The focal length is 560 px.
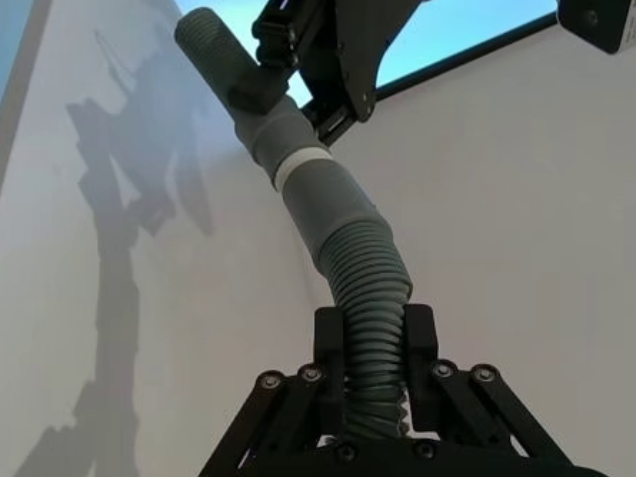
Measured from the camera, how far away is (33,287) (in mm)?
266

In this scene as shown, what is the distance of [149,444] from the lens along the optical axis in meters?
0.27

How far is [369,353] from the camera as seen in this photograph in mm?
165

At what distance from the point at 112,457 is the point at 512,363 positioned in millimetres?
746

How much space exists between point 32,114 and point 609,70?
1340 millimetres

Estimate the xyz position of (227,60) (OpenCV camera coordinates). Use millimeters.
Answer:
(-41, -81, 259)

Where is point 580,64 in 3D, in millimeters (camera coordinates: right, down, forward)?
(660, -437, 1374)

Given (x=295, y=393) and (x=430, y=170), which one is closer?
(x=295, y=393)

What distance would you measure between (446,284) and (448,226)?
16.3cm

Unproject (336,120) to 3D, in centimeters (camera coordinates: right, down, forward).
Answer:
(1.1, -6.5, 31.3)

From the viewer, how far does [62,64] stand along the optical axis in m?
0.42

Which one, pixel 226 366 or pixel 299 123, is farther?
pixel 226 366

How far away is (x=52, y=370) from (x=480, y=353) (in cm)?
77.4

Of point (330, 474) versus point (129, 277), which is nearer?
point (330, 474)

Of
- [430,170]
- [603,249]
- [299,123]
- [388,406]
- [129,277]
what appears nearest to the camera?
[388,406]

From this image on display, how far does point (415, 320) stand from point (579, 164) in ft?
3.61

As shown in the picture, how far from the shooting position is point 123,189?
41.3 cm

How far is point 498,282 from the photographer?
99.1 cm

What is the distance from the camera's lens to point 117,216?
0.38 m

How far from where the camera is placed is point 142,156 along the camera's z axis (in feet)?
1.56

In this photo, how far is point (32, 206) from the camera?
0.982 ft

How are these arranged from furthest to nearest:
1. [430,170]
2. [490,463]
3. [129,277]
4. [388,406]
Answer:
[430,170] > [129,277] > [388,406] > [490,463]

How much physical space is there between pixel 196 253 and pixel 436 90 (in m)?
1.24
